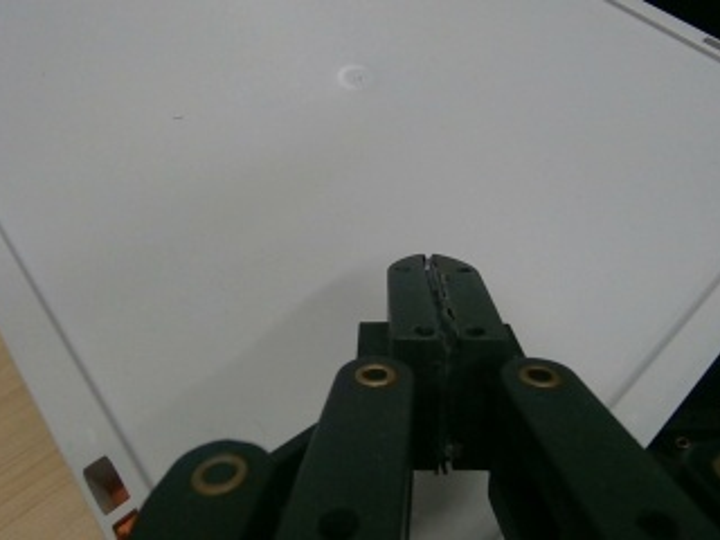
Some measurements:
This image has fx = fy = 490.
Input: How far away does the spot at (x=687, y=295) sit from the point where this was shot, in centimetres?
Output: 11.8 centimetres
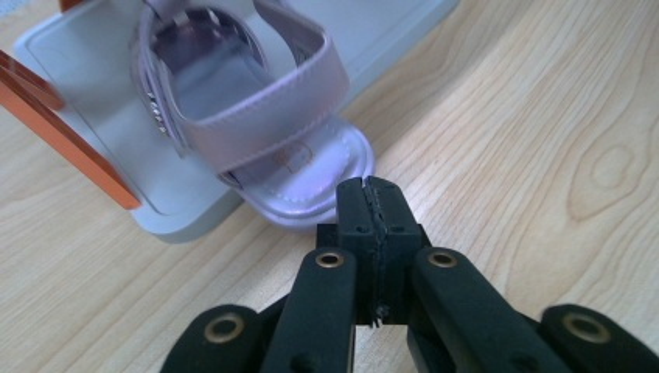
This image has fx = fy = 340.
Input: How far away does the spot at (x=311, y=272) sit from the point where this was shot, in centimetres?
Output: 6.5 centimetres
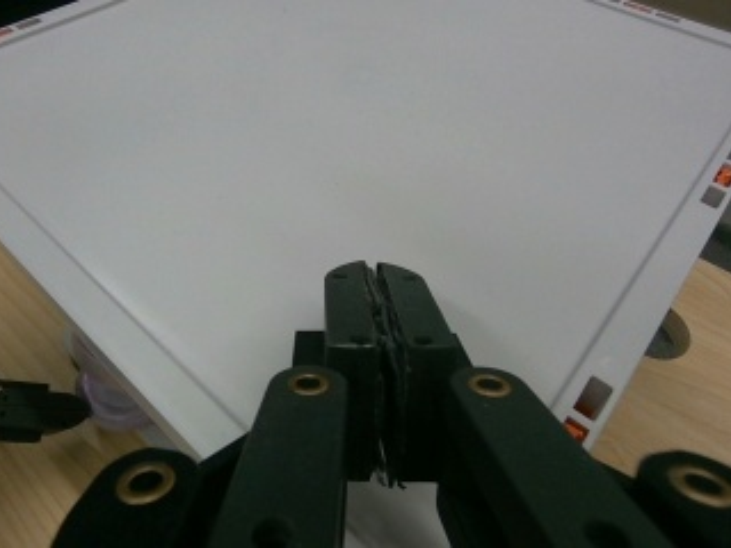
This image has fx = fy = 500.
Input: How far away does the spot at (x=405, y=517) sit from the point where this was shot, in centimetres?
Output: 7.6 centimetres
